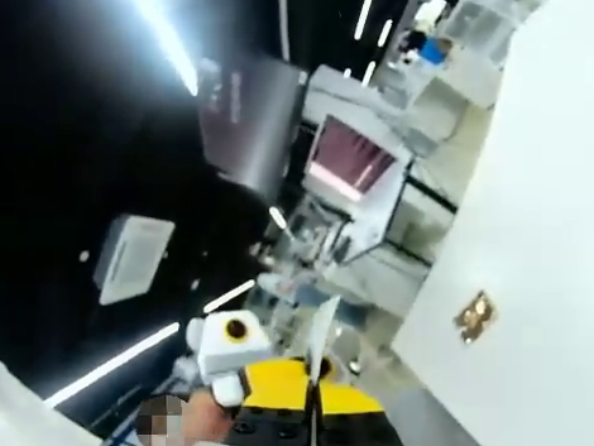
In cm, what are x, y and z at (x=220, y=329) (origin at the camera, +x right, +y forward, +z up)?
(-7.8, 24.4, -10.3)

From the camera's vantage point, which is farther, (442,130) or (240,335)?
(442,130)

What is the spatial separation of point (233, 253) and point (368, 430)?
4.772 metres

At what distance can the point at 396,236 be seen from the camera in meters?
2.193

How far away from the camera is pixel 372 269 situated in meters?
1.825

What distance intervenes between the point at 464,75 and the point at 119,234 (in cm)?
356.1

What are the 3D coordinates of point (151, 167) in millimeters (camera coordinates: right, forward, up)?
(-1484, 2412, 604)

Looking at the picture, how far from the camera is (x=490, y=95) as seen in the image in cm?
197.8

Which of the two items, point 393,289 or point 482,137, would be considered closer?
point 393,289

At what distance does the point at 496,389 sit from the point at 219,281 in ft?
15.713

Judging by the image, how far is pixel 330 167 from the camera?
2.769ft

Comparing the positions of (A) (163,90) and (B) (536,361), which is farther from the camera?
(A) (163,90)

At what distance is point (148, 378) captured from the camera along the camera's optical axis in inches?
152.68

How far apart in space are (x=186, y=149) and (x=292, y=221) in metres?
2.375

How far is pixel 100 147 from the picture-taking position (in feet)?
5.637

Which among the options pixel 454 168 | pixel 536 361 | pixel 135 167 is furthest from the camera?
pixel 454 168

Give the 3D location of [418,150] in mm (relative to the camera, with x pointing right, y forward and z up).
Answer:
(1818, 3689, 1145)

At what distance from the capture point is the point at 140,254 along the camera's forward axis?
2373mm

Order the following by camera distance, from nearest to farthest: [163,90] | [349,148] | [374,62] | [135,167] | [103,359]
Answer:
[349,148] → [163,90] → [135,167] → [103,359] → [374,62]

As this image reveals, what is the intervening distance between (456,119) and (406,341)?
346.0 cm

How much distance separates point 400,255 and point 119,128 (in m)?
2.478

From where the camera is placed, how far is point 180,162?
9.149 feet

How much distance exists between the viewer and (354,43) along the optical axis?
4390mm
